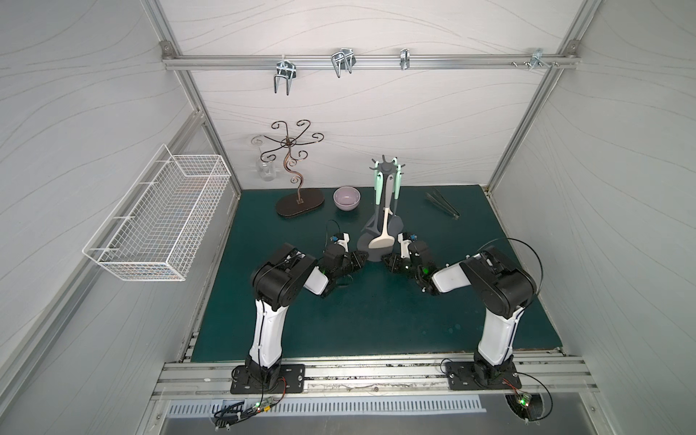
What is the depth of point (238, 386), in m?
0.736
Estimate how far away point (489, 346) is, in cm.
62.8
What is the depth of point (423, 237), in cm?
89.9
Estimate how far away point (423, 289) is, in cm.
76.3
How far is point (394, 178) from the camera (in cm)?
73.0
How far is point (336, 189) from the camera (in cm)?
114.0
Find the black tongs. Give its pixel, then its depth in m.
(434, 196), 1.221 m
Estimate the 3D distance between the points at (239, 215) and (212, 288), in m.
0.330
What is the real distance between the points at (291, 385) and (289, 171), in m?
0.719
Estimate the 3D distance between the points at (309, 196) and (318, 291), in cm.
52.0
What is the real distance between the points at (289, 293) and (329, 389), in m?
0.388
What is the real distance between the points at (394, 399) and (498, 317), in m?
0.397
